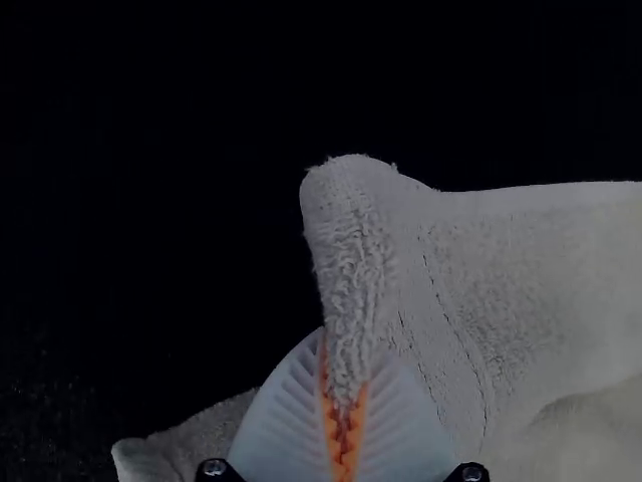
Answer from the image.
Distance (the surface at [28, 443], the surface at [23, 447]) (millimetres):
4
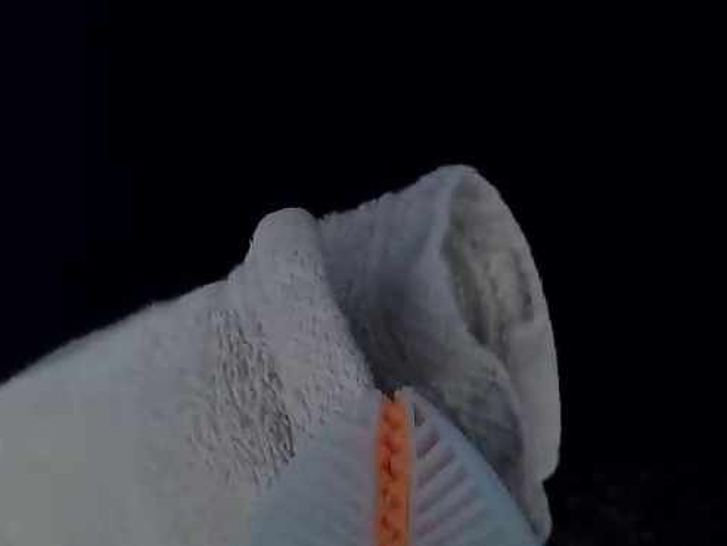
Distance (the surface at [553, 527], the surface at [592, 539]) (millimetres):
10
